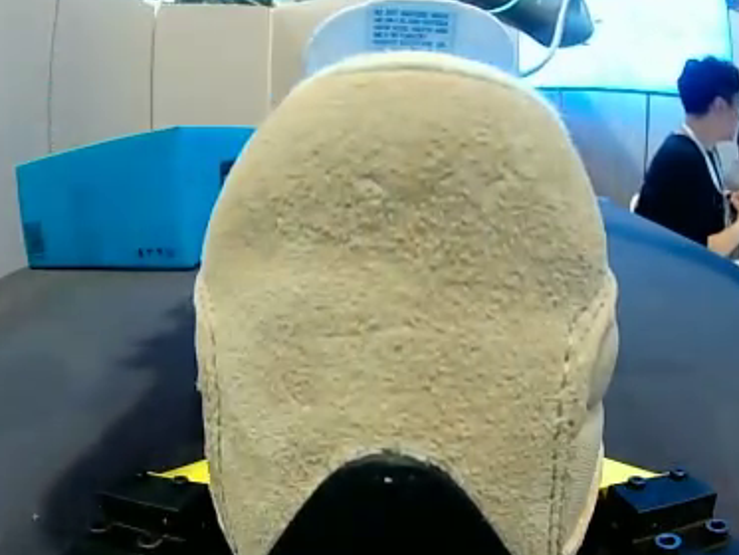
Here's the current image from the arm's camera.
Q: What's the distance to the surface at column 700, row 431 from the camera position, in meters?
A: 0.137 meters.
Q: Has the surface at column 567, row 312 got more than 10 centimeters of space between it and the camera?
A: no
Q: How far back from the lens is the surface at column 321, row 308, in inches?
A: Its depth is about 2.5 inches.
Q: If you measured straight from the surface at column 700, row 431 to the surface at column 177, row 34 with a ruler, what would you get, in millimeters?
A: 2855 millimeters
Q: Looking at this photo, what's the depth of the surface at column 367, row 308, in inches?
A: Roughly 2.4 inches.
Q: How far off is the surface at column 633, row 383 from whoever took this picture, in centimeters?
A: Estimated at 18.2 centimeters.
